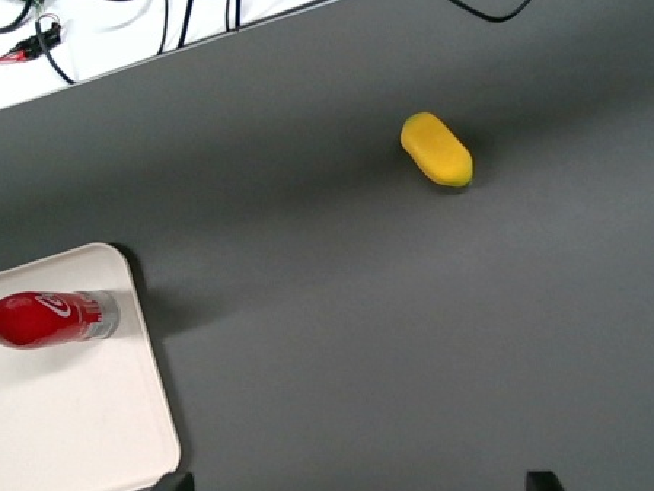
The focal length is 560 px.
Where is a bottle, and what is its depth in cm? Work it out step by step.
Position in the image: (25, 321)
Opposite edges: (28, 292), (28, 347)
Span in pixels = 347 - 292 = 55 px
Physical span: about 4.9 cm
Distance = focal length * physical span / span in pixels = 560 * 4.9 / 55 = 49.9 cm
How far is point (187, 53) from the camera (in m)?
0.60
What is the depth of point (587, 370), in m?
0.57
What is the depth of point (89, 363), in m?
0.61
